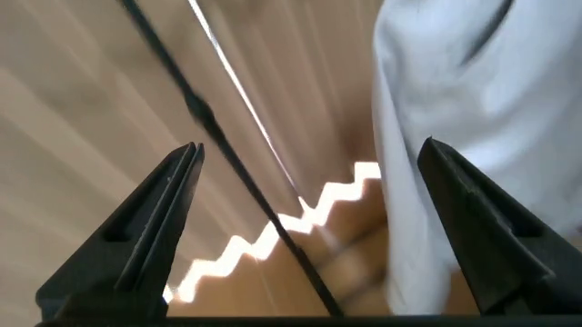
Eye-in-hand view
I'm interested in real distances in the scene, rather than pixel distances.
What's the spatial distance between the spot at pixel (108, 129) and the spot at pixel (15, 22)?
23.6 centimeters.
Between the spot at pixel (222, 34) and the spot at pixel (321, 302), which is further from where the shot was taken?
The spot at pixel (321, 302).
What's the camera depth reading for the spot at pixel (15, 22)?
48.8 centimeters.
